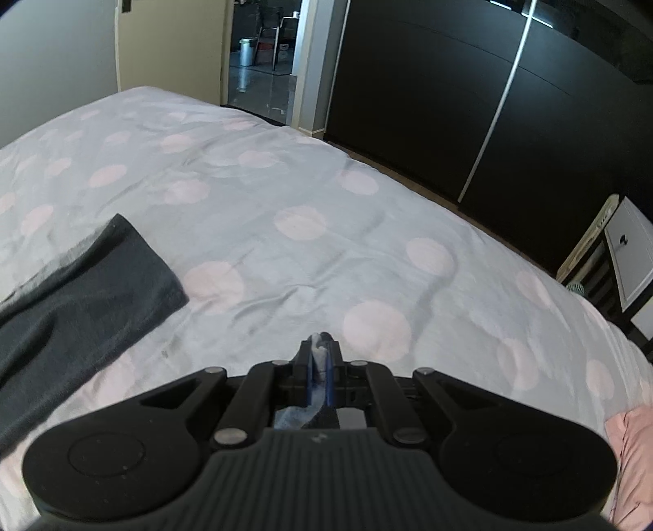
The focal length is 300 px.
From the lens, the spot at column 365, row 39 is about 1.15 m away.
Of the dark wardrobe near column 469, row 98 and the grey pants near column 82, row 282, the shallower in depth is the grey pants.
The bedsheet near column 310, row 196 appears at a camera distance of 0.45 m.
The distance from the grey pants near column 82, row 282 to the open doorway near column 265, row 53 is 3.89 m.
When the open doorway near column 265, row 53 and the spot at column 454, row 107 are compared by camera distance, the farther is the open doorway near column 265, row 53.
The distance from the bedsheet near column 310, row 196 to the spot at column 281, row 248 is 0.12 m.
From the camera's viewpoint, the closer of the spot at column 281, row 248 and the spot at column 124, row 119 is the spot at column 281, row 248.
